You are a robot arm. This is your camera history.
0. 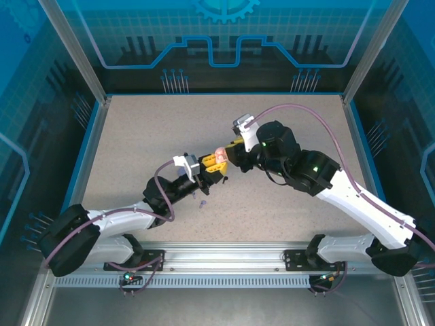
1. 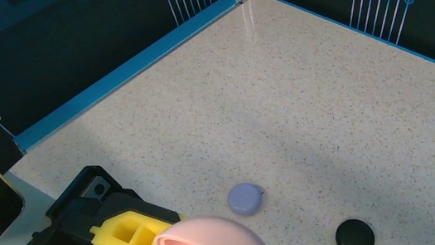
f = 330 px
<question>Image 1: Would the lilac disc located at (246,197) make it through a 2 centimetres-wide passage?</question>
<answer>nope</answer>
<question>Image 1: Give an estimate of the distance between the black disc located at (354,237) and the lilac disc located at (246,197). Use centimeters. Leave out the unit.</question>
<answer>15.6</answer>
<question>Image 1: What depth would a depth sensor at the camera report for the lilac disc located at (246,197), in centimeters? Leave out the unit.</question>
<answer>46.8</answer>
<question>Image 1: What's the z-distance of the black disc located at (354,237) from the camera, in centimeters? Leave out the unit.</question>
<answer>41.5</answer>
